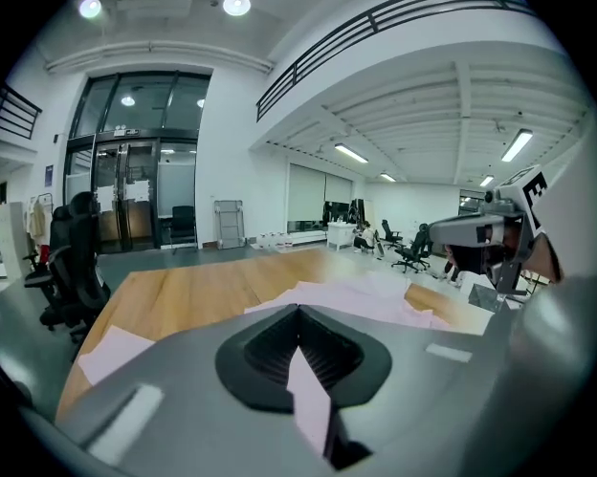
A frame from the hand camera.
Q1. What's the distance from my viewpoint to the spot at column 265, row 140? Use cm. Digits only.
A1. 257

Q2. What's the depth of the spot at column 240, row 188 in this frame? Use cm. Digits only.
A2. 319

Q3. Is the gap between the camera and the spot at column 382, row 266 smaller than 200 cm?
A3. No.

